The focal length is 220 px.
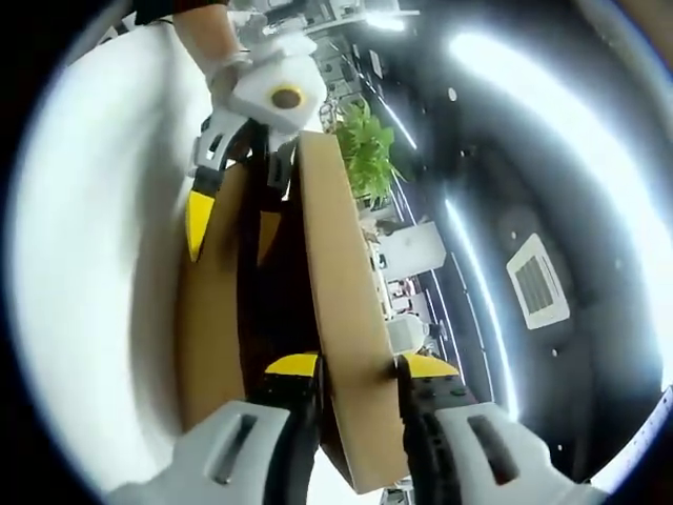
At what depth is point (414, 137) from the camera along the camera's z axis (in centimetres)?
408.9

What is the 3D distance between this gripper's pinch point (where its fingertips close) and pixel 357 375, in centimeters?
3.1

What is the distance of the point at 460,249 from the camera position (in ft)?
13.551

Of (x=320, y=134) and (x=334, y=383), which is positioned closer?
(x=334, y=383)

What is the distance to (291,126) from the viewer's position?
16.1cm

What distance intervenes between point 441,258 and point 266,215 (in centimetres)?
516.1

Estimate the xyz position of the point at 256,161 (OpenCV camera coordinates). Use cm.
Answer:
(-9.2, -8.8, 17.8)

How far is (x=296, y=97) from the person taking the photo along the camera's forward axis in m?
0.130

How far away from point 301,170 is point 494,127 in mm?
2691

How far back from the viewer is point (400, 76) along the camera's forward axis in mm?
3195

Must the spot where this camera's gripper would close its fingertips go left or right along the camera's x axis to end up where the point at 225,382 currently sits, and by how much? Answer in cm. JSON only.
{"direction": "left", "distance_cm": 9.5}

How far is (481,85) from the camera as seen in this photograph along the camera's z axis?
1.617 m

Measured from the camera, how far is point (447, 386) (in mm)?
70

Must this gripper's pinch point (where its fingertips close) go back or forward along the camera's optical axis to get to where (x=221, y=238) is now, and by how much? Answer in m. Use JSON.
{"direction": "forward", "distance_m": 0.024}

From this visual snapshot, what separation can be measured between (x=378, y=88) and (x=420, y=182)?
2718 millimetres

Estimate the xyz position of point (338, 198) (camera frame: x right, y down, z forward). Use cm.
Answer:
(-1.2, -4.3, 15.9)

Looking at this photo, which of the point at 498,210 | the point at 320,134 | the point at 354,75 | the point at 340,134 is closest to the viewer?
the point at 320,134

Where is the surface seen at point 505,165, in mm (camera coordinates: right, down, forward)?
(1714, -1031, 1933)

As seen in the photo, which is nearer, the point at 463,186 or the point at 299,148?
the point at 299,148

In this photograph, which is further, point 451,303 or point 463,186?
point 451,303

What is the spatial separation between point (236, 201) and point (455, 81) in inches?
127.11

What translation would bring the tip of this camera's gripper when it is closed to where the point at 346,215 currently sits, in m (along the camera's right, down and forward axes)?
(-0.017, -0.084, 0.024)

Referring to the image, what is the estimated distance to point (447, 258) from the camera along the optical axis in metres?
4.835

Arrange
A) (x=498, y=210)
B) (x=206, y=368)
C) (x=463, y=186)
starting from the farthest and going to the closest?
1. (x=463, y=186)
2. (x=498, y=210)
3. (x=206, y=368)

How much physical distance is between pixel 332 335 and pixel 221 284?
0.092 metres

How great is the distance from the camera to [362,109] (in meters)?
0.634

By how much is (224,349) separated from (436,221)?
5198 mm
